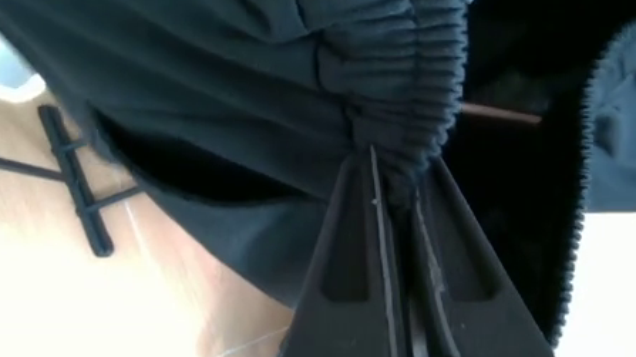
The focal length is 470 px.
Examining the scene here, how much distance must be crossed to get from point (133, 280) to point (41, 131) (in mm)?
464

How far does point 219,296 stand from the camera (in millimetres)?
1195

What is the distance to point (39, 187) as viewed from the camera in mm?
1248

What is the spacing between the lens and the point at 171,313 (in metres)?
1.182

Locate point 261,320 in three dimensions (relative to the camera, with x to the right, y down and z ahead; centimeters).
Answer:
(-14.2, 35.8, 118.3)

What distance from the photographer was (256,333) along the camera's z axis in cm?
117.6

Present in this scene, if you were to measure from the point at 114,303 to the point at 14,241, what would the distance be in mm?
298

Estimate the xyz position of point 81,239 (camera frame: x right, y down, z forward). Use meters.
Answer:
(-0.593, 0.155, 1.221)

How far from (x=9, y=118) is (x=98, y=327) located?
1.955ft

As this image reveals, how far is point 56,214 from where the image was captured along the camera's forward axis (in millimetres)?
1233

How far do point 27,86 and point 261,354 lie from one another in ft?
3.027

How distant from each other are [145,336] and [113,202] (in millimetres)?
347

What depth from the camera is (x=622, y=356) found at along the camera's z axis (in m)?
1.242

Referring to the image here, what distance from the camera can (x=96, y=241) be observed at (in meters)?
1.202

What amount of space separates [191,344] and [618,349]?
3.823ft

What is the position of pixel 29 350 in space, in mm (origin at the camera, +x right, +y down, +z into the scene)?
(-685, 411, 1157)

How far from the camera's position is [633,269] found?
127.7 cm

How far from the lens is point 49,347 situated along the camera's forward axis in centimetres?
115.9
